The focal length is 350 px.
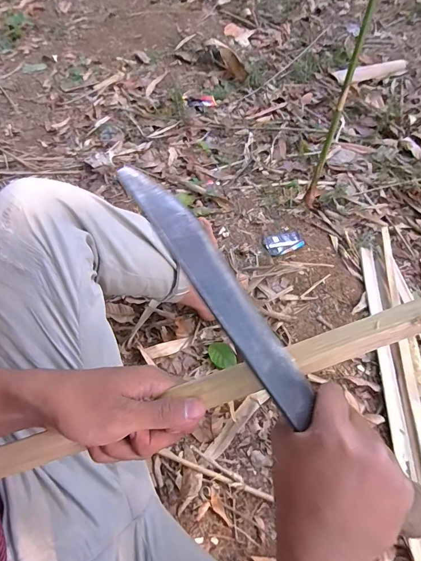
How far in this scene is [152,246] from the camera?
0.565 meters

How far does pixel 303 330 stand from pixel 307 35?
158.7cm

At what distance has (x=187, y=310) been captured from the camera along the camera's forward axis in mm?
755

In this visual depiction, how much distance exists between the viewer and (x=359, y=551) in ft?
0.749

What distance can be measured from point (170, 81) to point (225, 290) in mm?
1367

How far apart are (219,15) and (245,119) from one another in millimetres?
866

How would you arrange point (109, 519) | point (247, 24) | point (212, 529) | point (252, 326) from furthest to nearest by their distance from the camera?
point (247, 24)
point (212, 529)
point (109, 519)
point (252, 326)

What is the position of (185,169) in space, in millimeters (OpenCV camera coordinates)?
(-75, -333, 1016)

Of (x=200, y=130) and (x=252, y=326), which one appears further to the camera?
(x=200, y=130)

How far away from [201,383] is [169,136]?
100.4cm

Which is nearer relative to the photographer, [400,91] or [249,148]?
[249,148]

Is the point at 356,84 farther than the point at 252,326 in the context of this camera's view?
Yes

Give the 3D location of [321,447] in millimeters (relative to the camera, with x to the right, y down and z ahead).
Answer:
(71, 107, 233)

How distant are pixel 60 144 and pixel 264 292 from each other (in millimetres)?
789

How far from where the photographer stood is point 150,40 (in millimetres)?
1465

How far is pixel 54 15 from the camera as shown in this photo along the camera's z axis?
168.9cm

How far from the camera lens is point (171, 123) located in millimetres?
1140

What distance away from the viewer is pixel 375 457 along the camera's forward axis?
22.8 centimetres

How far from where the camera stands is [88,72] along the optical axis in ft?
4.316

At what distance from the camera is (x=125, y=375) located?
0.274 m

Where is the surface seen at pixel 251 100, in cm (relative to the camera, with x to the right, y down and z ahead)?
(15.3, -67.4, 126.4)

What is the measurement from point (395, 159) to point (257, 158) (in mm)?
442

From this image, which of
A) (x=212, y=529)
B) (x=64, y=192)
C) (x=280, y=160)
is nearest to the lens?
(x=64, y=192)
